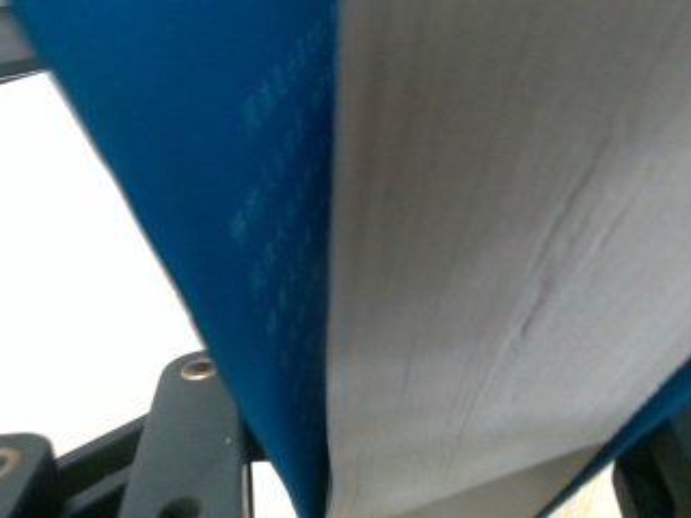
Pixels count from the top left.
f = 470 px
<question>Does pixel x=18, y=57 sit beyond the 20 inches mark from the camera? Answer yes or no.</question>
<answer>yes</answer>
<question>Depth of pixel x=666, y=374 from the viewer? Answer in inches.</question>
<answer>2.2 inches</answer>
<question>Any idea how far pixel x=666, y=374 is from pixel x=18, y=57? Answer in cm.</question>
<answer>141.7 centimeters</answer>
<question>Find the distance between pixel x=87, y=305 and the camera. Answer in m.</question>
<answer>0.281 meters</answer>
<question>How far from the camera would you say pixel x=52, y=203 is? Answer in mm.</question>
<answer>341 millimeters</answer>
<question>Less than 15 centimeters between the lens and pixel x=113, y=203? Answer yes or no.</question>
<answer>no</answer>
